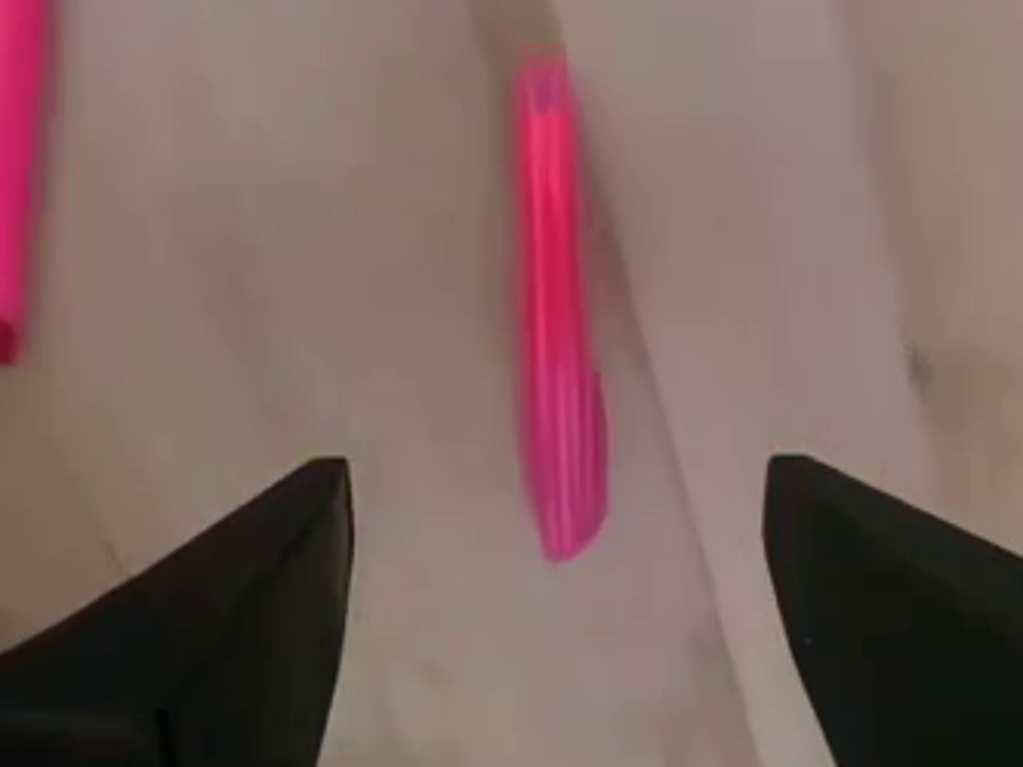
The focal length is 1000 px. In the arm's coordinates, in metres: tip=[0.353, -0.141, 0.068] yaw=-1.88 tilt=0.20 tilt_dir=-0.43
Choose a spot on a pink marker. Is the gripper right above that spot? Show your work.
Pink marker: at (562, 371)
Spot straight below the gripper: (527, 388)
Gap right in the picture ≈ 0.005 m
Gap up in the picture ≈ 0.003 m
Picture right, in the arm's axes = (cos(yaw), sin(yaw)) = (cos(-1.88), sin(-1.88)) = (-0.304, -0.953)
Picture up, in the arm's axes = (-sin(yaw), cos(yaw)) = (0.953, -0.304)
Move = gap right × picture right + gap up × picture up = 0.005 × (-0.304, -0.953) + 0.003 × (0.953, -0.304) = (0.001, -0.006) m
Target = tip + move = (0.353, -0.141) + (0.001, -0.006) = (0.354, -0.147) m
Distance to move = √(0.001² + (-0.006)²) = 0.006 m
Lined up (within 0.02 m)? 0.006 < 0.02, so yes
